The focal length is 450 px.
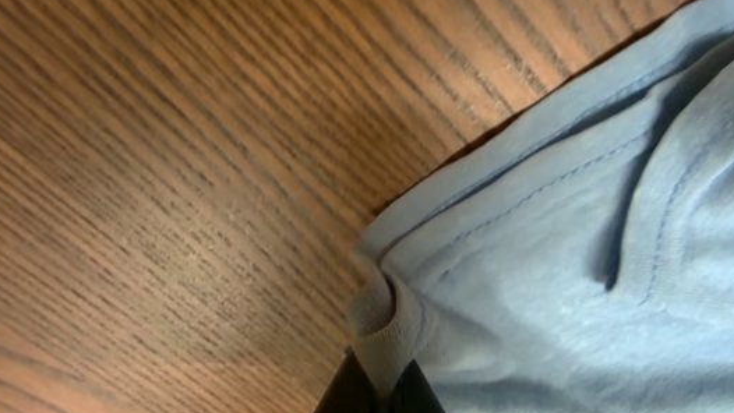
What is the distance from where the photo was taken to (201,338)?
132mm

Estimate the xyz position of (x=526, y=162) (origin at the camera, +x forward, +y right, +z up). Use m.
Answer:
(0.108, 0.039, 0.011)

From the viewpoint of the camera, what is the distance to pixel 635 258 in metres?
0.114

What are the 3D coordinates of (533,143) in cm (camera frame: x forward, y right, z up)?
(10.7, 4.0, 1.5)

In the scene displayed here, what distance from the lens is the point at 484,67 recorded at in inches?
4.09

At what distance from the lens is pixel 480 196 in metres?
0.112

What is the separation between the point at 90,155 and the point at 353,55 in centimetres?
6.8

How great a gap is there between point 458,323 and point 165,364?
87mm

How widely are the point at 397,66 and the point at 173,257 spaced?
0.251 ft

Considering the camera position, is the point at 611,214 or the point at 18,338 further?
the point at 18,338

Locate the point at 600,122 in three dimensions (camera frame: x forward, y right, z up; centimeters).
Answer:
(10.5, 5.5, 2.0)

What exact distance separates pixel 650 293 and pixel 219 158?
0.384 ft

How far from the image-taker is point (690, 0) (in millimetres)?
98

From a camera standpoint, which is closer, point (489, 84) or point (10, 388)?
point (489, 84)

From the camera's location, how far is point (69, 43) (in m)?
0.103

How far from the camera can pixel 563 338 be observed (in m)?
0.123

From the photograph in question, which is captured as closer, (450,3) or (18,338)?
(450,3)

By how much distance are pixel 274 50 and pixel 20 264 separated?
3.53 inches

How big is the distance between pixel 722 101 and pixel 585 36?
0.035m

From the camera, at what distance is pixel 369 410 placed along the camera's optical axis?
0.244 ft

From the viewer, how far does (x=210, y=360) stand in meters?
0.135
